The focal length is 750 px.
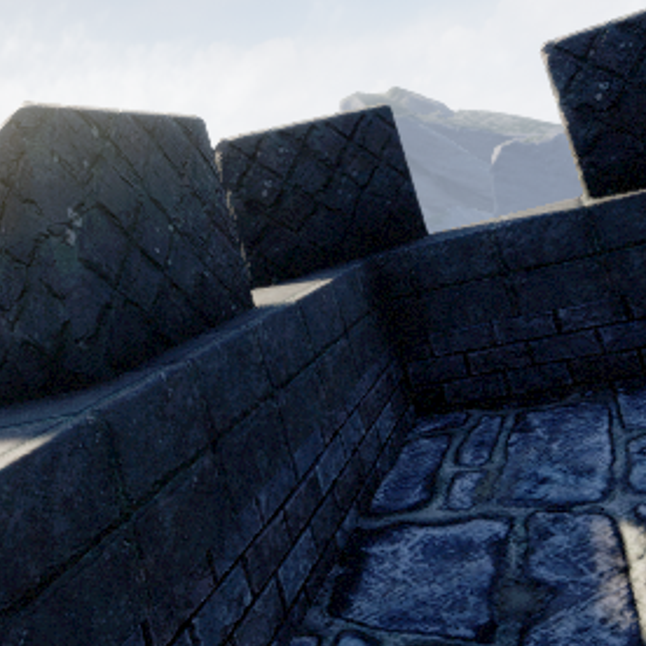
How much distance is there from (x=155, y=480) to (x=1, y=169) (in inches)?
45.4

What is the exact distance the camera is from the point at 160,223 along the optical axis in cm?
300

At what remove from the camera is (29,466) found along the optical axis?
1748 millimetres

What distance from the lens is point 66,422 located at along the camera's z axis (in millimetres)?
1980

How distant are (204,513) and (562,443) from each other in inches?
84.0

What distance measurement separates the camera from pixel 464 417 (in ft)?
15.4

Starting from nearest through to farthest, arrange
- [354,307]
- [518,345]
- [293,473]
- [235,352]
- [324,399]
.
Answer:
[235,352], [293,473], [324,399], [354,307], [518,345]

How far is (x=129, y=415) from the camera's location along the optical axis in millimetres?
2139

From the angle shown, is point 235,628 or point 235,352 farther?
point 235,352

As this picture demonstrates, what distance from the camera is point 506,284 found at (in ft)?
15.0

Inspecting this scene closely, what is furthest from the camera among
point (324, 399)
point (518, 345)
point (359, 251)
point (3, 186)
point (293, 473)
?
point (359, 251)

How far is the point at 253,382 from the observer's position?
2.90m

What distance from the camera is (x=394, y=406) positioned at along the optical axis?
455 centimetres

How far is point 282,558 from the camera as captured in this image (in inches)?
113

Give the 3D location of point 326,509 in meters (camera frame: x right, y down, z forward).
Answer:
(-0.01, 0.73, 3.33)

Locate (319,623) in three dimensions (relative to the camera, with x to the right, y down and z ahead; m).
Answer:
(-0.03, 1.01, 2.88)

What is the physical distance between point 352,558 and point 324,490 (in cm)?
27

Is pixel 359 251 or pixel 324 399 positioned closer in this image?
pixel 324 399

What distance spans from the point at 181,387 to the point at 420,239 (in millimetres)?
3083

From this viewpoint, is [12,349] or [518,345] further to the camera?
[518,345]

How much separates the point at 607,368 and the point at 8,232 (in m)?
3.40

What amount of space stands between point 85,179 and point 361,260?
94.8 inches

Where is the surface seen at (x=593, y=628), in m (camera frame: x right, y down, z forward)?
(0.76, 0.85, 2.49)
